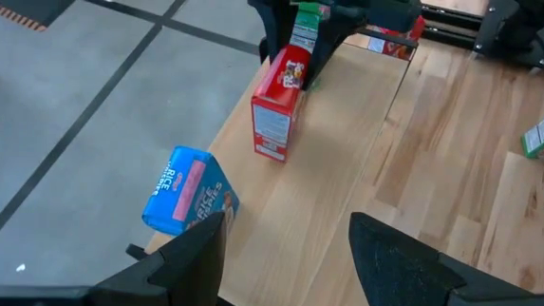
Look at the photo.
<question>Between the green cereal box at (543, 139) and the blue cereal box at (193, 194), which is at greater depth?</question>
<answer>The green cereal box</answer>
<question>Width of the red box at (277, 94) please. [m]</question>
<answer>About 0.044 meters</answer>
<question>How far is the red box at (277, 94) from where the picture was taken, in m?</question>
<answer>About 0.278 meters</answer>
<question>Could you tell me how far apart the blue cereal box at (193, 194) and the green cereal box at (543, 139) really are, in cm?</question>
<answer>About 54.2 centimeters</answer>
